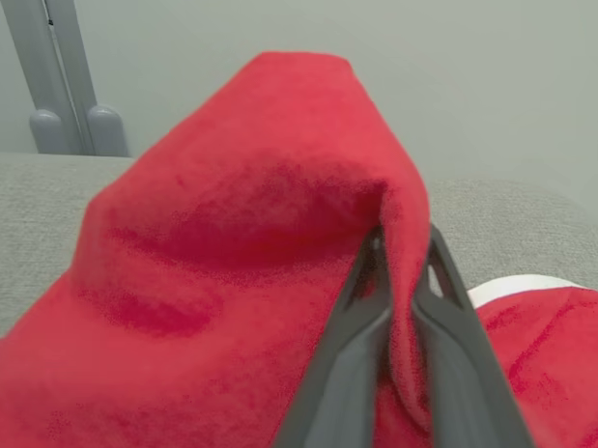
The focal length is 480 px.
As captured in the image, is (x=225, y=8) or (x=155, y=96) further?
(x=155, y=96)

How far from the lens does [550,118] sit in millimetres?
632

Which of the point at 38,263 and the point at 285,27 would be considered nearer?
the point at 38,263

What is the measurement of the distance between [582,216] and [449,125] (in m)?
0.327

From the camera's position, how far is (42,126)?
0.671 metres

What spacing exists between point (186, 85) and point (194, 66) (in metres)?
0.031

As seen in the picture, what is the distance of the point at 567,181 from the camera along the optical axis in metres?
0.697

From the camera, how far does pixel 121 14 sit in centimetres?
58.3

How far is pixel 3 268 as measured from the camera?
265mm

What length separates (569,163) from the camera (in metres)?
0.679

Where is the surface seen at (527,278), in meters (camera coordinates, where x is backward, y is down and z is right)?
(-0.232, 0.029, 0.118)

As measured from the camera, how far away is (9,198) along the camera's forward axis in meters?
0.315

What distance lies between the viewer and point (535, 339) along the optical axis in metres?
0.190

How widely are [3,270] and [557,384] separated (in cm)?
26.5

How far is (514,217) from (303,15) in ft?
1.209

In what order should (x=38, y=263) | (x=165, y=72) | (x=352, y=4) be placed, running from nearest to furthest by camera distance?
(x=38, y=263) < (x=352, y=4) < (x=165, y=72)

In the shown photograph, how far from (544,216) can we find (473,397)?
331 mm

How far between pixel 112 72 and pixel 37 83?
91 millimetres

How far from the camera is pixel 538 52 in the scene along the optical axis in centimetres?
57.4

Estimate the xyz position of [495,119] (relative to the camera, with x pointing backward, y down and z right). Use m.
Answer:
(-0.640, -0.149, 0.279)

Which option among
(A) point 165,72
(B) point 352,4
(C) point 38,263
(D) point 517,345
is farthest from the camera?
(A) point 165,72

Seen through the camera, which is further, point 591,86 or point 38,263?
point 591,86

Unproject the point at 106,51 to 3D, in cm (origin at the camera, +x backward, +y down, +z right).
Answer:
(-61.8, -21.1, -23.1)
